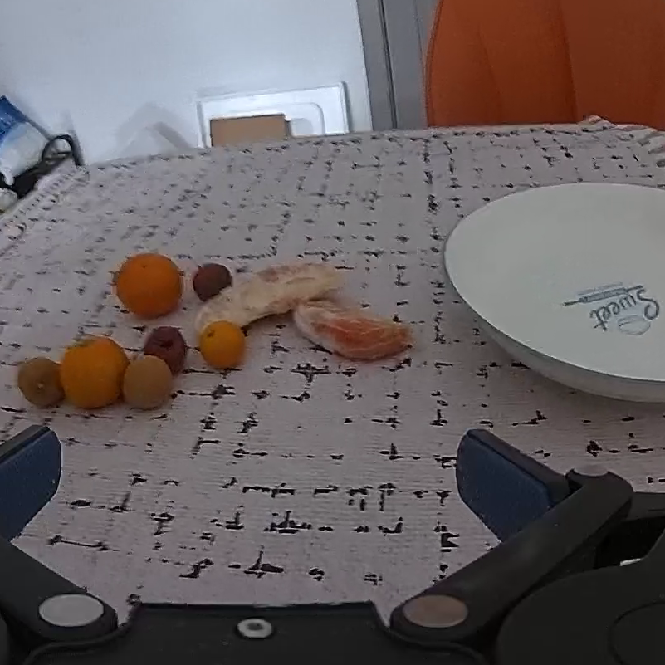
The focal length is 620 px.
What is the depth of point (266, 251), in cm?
43.1
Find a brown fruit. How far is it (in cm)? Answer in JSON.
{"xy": [165, 344], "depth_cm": 32.6}
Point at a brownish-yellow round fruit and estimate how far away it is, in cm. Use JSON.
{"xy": [41, 374], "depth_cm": 31.5}
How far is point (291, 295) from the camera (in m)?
0.350
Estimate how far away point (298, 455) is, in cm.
26.3
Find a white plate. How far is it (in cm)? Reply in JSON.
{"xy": [627, 292], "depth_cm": 30.9}
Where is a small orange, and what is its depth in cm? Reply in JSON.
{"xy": [147, 281], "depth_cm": 37.5}
